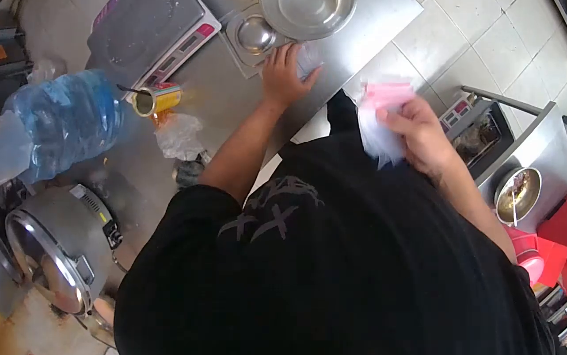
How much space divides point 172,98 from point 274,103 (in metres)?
0.279

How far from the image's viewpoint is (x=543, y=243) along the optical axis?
64.0 centimetres

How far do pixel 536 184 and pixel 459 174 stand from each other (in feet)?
2.386

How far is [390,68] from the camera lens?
1.302 meters

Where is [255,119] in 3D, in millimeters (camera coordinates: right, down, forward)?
(-60, -120, 561)

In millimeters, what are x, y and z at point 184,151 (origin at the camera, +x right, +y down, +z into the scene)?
(-281, -69, 731)

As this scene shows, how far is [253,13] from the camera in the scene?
1.984 ft

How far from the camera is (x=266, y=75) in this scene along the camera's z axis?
0.576 metres

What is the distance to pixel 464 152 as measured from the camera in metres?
1.121

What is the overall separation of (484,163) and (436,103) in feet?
1.439

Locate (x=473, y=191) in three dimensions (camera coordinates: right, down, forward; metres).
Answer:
(0.282, 0.025, 0.336)

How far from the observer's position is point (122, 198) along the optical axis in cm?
91.1

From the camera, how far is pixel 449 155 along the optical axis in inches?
12.87

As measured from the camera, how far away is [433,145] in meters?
0.324

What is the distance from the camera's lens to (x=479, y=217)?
1.088 feet
